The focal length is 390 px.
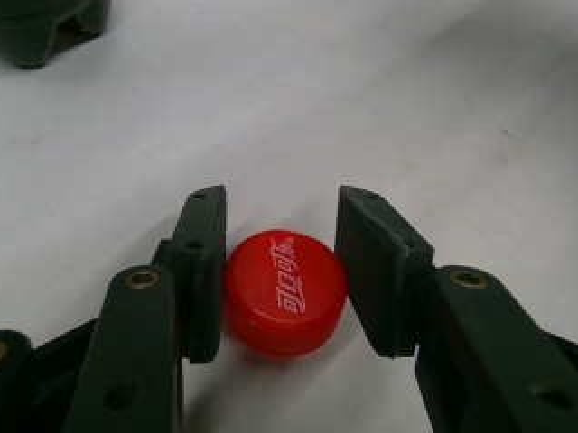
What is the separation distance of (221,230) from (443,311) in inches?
2.04

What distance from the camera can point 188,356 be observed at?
8.2cm

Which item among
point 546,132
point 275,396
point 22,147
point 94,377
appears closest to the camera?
point 94,377

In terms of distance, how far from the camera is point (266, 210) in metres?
0.155

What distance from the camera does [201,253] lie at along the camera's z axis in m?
0.079

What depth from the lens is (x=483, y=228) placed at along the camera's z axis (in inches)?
6.71

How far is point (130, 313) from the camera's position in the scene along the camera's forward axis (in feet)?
0.205

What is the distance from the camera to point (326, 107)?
0.604ft

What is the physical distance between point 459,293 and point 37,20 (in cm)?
17.9

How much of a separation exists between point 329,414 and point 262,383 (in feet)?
0.075

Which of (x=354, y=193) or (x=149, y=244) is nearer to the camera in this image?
(x=354, y=193)

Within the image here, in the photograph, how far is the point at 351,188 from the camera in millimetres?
109

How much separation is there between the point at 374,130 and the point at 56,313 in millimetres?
149

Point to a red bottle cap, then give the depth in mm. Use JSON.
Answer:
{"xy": [286, 291], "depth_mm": 94}

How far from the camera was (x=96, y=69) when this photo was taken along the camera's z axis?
169mm

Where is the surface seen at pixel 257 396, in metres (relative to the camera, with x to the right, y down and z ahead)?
(-0.010, 0.056, 0.122)

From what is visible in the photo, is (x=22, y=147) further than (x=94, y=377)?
Yes

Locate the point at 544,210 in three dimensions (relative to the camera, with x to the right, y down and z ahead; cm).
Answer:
(11.1, -0.3, 18.1)
